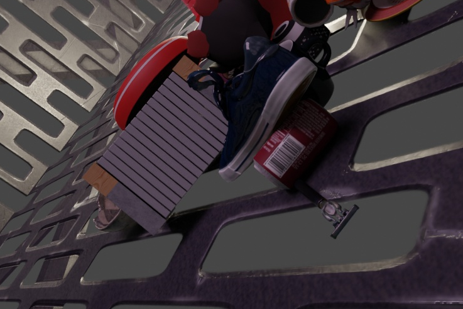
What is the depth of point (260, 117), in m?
0.743
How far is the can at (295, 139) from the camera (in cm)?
75.0
